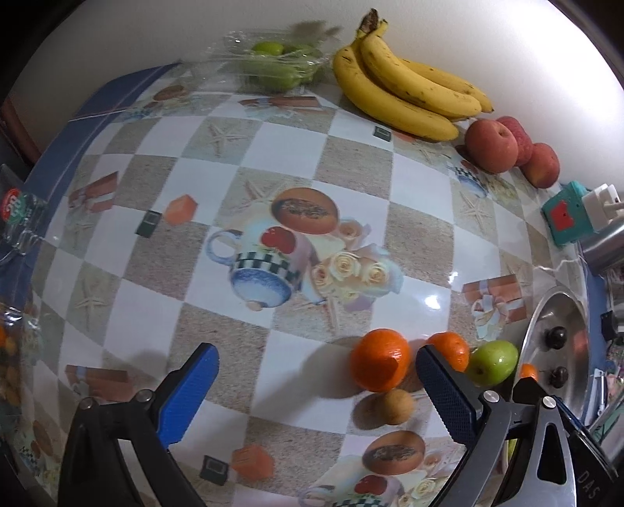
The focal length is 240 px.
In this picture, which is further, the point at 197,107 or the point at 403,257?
the point at 197,107

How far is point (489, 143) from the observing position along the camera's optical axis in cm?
19.2

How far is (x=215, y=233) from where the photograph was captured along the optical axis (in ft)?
0.553

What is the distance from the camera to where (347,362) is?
153 mm

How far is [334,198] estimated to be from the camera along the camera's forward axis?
7.33 inches

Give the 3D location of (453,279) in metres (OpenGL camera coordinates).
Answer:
(0.116, -0.004, -0.179)

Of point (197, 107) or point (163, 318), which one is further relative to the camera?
point (197, 107)

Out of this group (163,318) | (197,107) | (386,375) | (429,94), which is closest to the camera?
(386,375)

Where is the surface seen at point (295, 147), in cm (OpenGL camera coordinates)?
(-1.9, 11.7, -19.7)

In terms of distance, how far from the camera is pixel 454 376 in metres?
0.078

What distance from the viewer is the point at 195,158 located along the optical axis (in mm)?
185

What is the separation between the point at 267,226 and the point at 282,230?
0.039 ft

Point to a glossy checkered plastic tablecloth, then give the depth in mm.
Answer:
[296,148], 197 mm

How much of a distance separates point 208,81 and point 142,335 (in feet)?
1.086

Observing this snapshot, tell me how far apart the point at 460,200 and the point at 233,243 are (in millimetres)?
217

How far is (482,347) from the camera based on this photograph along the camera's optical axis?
0.477 ft

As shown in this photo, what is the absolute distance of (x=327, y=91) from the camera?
0.240 meters

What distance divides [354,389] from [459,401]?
0.301 feet
